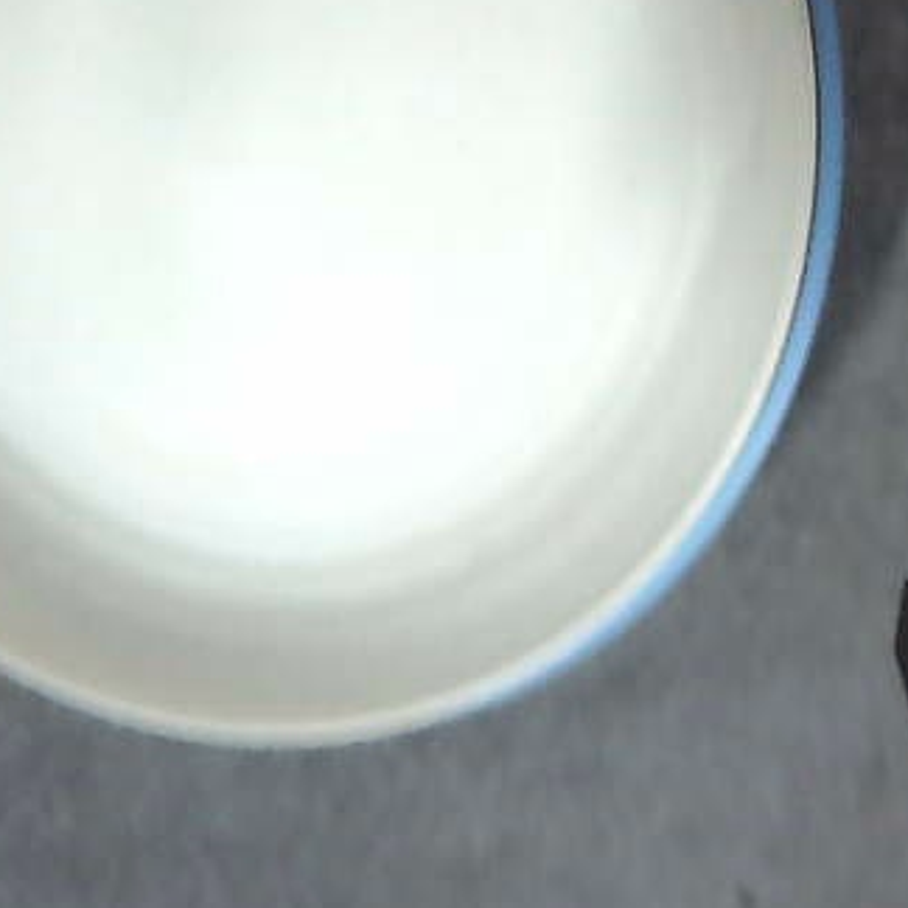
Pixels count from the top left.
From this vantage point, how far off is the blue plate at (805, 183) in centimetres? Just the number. 18.1
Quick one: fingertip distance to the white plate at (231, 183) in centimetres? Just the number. 13.2
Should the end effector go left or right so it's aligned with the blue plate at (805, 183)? right
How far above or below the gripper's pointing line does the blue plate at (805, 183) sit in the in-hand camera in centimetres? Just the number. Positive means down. -2.4
